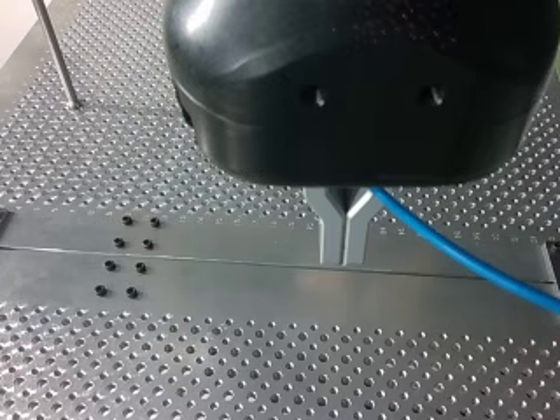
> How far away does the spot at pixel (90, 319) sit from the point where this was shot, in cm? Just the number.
50.4
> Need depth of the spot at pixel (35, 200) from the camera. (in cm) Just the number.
60.7
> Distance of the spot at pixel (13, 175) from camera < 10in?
No
